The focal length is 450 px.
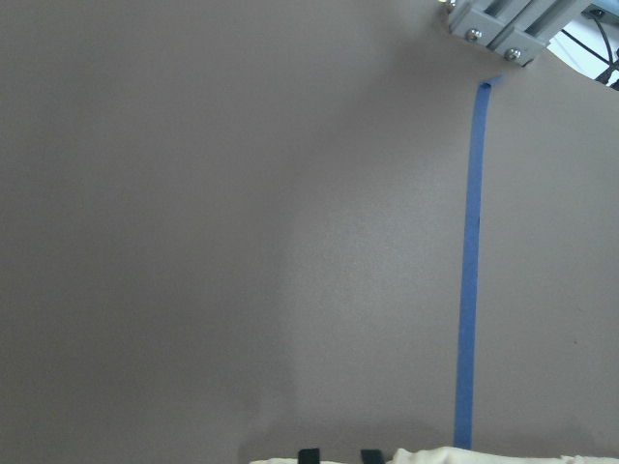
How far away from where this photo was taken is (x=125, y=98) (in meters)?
0.220

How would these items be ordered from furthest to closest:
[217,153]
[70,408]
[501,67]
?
1. [501,67]
2. [217,153]
3. [70,408]

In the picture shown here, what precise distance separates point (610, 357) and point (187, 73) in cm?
29.0

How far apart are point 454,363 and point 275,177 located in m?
0.132

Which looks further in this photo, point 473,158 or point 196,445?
point 473,158

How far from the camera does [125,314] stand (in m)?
0.188

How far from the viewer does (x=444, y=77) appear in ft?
0.973

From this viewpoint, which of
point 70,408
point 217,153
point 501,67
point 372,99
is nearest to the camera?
point 70,408

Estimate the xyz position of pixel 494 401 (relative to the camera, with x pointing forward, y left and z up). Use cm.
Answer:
(23.0, -9.5, -8.6)

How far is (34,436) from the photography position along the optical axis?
0.164 meters

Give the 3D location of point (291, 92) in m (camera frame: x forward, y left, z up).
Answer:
(0.253, 0.010, 0.080)

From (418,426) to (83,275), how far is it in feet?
0.542

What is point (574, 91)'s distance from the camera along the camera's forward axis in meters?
0.337

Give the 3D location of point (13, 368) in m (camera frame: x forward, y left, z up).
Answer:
(0.169, 0.112, -0.051)

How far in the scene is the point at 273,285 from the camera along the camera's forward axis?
21.3cm

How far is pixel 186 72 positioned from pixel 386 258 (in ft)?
0.470

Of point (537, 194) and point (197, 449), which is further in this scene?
point (537, 194)

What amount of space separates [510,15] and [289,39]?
5.61 inches

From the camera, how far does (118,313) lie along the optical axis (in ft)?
0.614

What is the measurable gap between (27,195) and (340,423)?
0.168m

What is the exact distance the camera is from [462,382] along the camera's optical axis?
0.748 feet

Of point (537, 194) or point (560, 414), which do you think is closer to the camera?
point (560, 414)

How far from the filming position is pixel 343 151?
25.1cm
